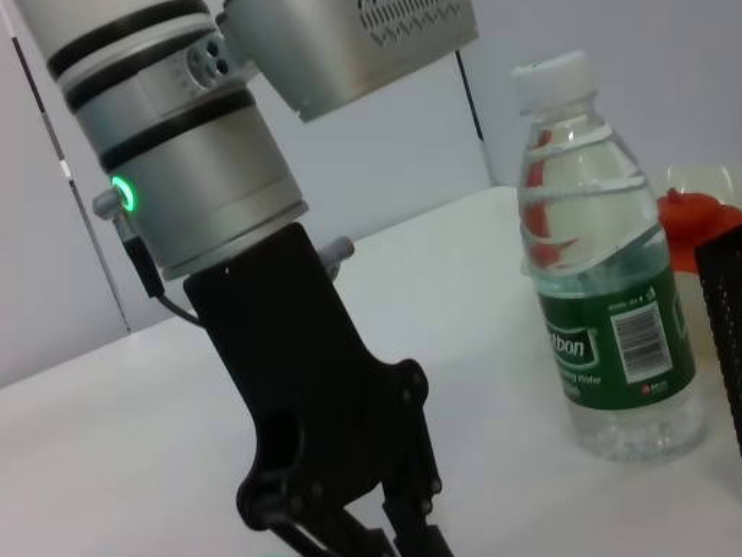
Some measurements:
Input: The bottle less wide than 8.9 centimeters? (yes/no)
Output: Yes.
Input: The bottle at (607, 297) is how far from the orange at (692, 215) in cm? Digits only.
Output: 14.4
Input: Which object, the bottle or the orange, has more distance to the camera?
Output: orange
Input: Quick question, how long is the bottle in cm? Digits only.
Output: 17.8
